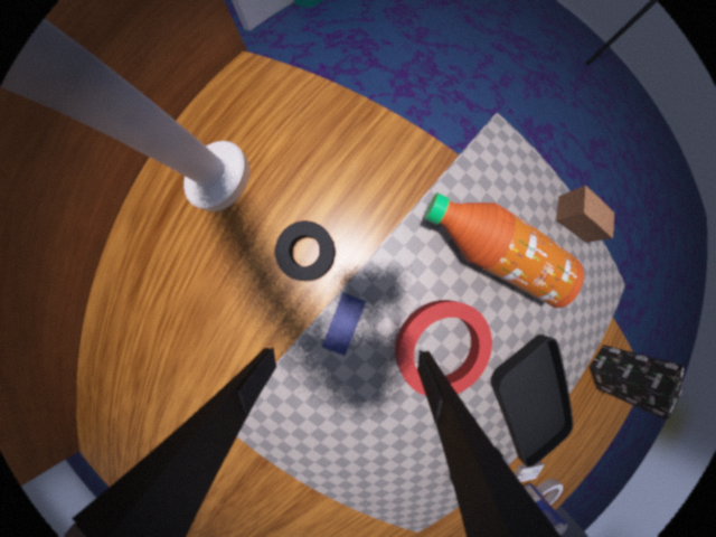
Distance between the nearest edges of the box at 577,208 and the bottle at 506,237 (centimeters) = 5
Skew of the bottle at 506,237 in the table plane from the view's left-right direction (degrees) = 24
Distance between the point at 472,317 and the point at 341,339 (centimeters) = 14
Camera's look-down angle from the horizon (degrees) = 88
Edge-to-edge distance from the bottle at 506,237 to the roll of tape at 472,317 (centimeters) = 4
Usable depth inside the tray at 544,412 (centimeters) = 2
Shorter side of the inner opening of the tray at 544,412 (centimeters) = 10
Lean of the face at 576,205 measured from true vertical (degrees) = 0
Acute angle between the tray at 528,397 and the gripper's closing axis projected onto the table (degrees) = 61
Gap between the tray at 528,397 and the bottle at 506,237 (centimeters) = 4
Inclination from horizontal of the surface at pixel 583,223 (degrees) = 90
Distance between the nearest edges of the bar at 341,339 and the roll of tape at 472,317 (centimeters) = 5
